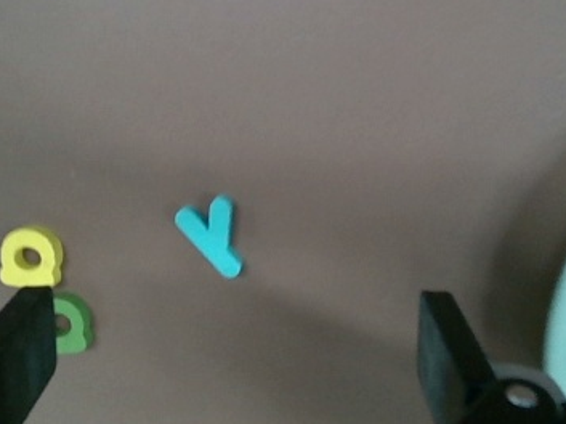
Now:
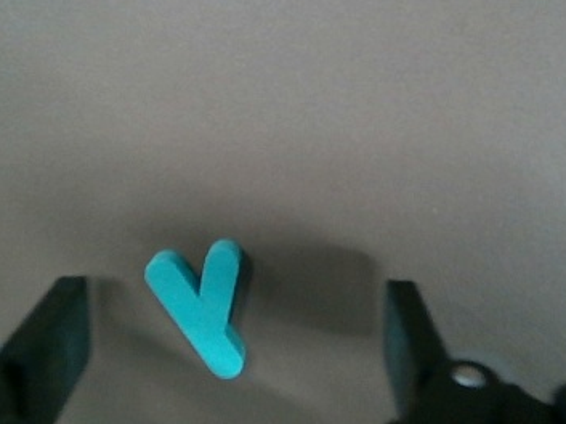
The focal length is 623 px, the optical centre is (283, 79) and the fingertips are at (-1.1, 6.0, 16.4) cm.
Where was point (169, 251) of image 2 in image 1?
[188, 206]
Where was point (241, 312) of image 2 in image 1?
[236, 238]
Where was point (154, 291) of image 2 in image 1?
[181, 229]
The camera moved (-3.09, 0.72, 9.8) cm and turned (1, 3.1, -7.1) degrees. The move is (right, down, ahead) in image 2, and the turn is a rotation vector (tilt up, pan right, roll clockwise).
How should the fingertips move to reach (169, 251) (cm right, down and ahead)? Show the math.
Same point in image 1: (188, 206)
Lens distortion: small
Without the rotation = (188, 206) rotated by (-1, -3.1, 7.1) degrees = (137, 204)
Shift in y = 204 - 251 = -47 px
Pixels from centre = 204 - 79 = 125 px
Depth = (focal length * move down - pixels from centre * move ahead) / shift = (623 * 0.72 - 125 * 9.8) / (-47) = (448.56 - 1225) / (-47) = -776.44 / (-47) = 16.5 cm
Right of the camera = (x - centre x) * depth / focal length = (169 - 283) * 16.5 / 623 = -3.0 cm
Down from the camera = (y - centre y) * depth / focal length = (251 - 79) * 16.5 / 623 = 4.6 cm
From the fingertips = (right, down, depth) - fingertips = (-3.0, 4.6, 16.5) - (-1.1, 6.0, 16.4) = (-1.9, -1.4, 0.1) cm
Would the fingertips close on that exact spot? maybe
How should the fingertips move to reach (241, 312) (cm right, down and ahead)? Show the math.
Same point in image 1: (236, 238)
Lens distortion: small
Without the rotation = (236, 238) rotated by (-1, -3.1, 7.1) degrees = (181, 241)
Shift in y = 241 - 312 = -71 px
Pixels from centre = 241 - 79 = 162 px
Depth = (focal length * move down - pixels from centre * move ahead) / shift = (623 * 0.72 - 162 * 9.8) / (-71) = (448.56 - 1587.6) / (-71) = -1139.04 / (-71) = 16.0 cm
Right of the camera = (x - centre x) * depth / focal length = (241 - 283) * 16.0 / 623 = -1.1 cm
Down from the camera = (y - centre y) * depth / focal length = (312 - 79) * 16.0 / 623 = 6.0 cm
From the fingertips = (right, down, depth) - fingertips = (-1.1, 6.0, 16.0) - (-1.1, 6.0, 16.4) = (0.0, 0.0, -0.4) cm
Would the fingertips close on that exact spot? yes
